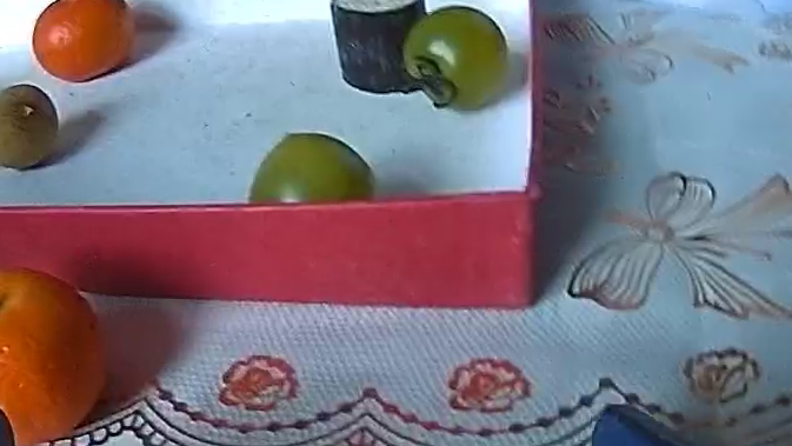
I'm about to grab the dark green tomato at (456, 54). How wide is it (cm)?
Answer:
3.5 cm.
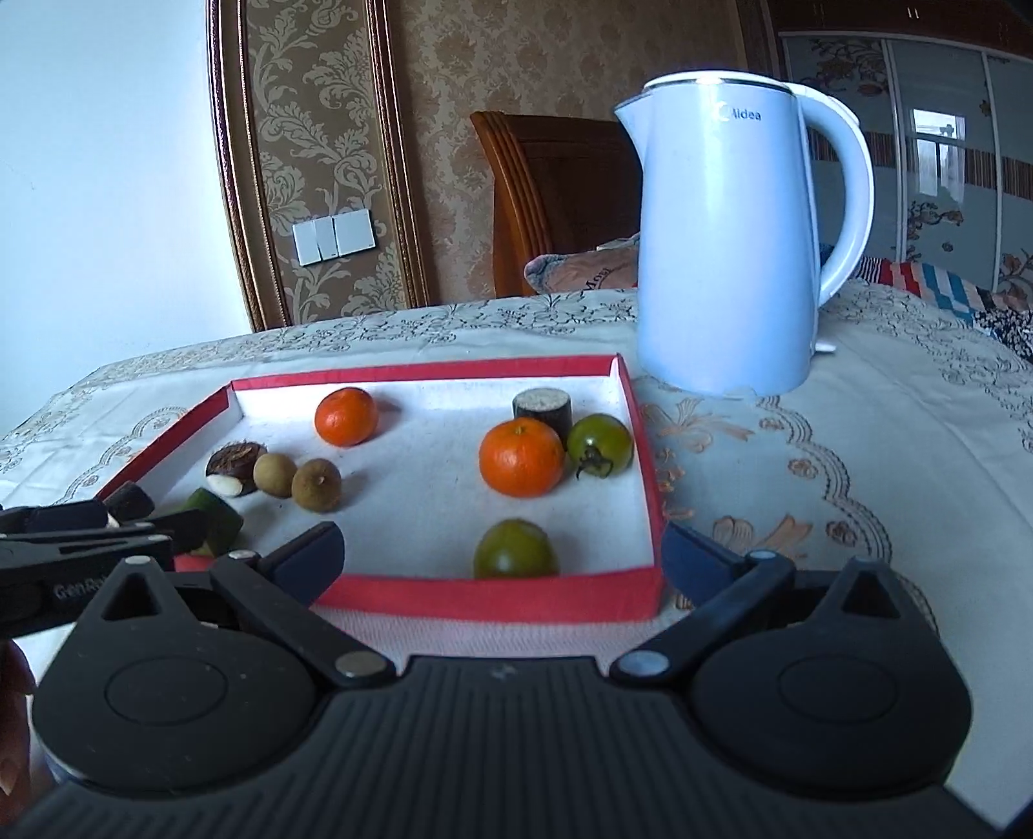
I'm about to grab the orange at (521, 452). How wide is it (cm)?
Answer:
4.3 cm.
